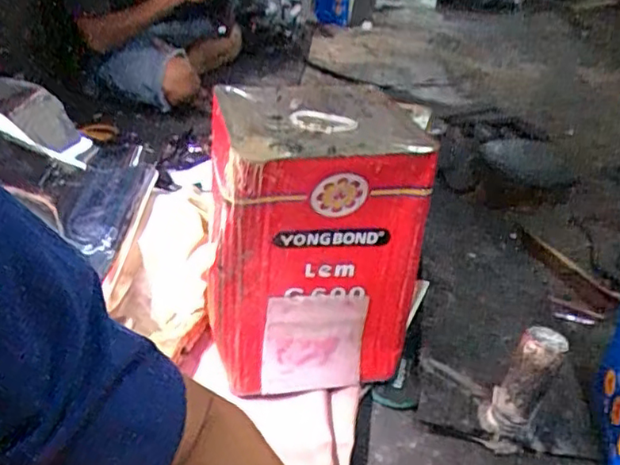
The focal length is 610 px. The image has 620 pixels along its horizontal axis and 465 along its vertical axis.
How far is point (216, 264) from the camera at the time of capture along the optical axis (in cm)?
74.3

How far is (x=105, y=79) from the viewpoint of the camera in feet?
5.301

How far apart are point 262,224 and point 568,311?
0.621 metres

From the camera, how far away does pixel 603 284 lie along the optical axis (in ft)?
3.656

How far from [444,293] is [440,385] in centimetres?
18.3

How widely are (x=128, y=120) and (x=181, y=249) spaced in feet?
2.374

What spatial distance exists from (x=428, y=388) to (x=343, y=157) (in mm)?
369

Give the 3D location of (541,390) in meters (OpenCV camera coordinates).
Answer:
(0.279, 0.190, 0.736)

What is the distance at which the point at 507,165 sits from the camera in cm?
142.0

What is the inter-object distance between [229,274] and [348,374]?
0.228 meters

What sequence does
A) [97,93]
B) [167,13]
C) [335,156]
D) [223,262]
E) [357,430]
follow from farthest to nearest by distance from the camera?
1. [167,13]
2. [97,93]
3. [357,430]
4. [223,262]
5. [335,156]

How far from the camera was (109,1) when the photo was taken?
1.614 m

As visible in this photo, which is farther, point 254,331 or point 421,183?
point 254,331

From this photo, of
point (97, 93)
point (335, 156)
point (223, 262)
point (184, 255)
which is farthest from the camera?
point (97, 93)

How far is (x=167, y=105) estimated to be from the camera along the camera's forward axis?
1616mm

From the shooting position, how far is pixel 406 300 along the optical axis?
0.831 meters

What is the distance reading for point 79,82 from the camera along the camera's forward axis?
1622 mm

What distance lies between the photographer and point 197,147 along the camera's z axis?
61.87 inches

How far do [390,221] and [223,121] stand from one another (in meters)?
0.235

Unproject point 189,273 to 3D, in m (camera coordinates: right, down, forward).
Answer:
(-0.197, 0.067, 0.999)

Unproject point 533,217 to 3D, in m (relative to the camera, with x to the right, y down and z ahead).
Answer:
(0.528, -0.037, 1.448)

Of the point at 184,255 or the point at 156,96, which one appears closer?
the point at 184,255

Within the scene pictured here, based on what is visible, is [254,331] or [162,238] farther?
[162,238]
